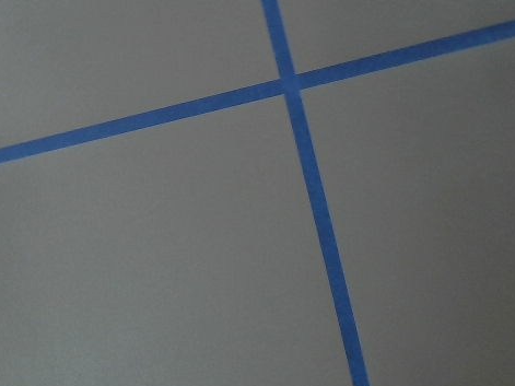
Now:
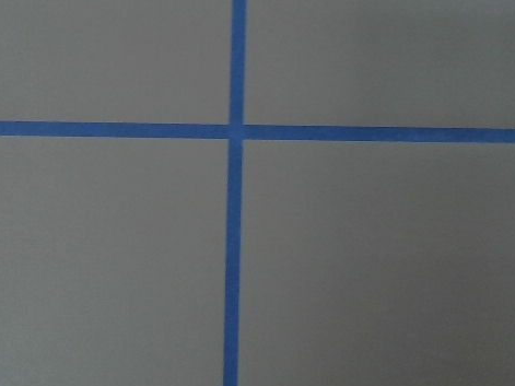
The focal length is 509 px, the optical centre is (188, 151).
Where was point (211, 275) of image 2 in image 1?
[302, 238]
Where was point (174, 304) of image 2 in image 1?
[271, 277]
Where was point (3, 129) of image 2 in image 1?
[54, 144]
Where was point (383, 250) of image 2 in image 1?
[482, 169]
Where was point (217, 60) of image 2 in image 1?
[250, 15]
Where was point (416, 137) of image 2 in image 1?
[489, 37]
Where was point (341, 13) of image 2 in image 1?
out of view
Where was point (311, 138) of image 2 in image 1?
[372, 69]
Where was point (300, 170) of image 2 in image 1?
[369, 106]
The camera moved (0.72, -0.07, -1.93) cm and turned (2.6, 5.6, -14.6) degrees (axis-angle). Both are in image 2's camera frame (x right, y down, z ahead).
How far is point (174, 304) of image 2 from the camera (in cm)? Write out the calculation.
Match in image 1: (271, 277)
Lens distortion: small
Without the rotation = (271, 277) rotated by (-2.6, -5.6, 14.6) degrees = (184, 311)
Shift in x = 184 - 174 = 10 px
Pixels from centre = 184 - 188 = -4 px
Depth = (focal length * move right - pixels from centre * move ahead) / shift = (509 * 0.72 - (-4) * (-1.93)) / 10 = (366.48 - 7.72) / 10 = 358.76 / 10 = 35.9 cm
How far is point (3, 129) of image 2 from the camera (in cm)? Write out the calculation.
Match in image 1: (54, 144)
Lens distortion: small
Without the rotation = (54, 144) rotated by (-2.6, -5.6, 14.6) degrees = (3, 126)
Shift in y = 126 - 129 = -3 px, too small to triangulate
Depth by eye: about 36.0 cm
